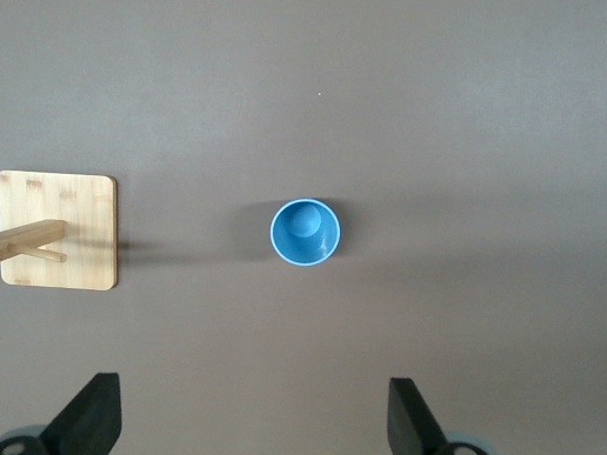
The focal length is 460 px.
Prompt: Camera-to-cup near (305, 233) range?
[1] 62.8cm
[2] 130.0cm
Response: [1]

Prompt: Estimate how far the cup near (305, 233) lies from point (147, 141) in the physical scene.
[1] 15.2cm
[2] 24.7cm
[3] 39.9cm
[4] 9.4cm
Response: [2]

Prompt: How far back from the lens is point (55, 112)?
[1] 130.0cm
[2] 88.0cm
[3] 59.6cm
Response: [3]

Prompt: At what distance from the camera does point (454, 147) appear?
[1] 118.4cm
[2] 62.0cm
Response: [2]

